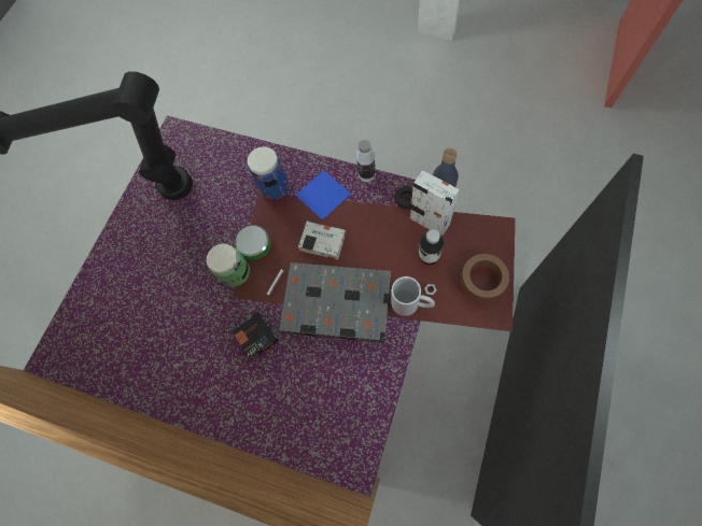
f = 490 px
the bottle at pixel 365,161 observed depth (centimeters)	120.9
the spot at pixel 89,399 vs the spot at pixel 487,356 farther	spot at pixel 487,356
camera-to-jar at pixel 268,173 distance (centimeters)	118.3
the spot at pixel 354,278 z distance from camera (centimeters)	117.9
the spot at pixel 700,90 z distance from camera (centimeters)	203.5
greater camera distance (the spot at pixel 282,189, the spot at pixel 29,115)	spot at pixel 282,189
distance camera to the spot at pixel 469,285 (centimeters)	113.3
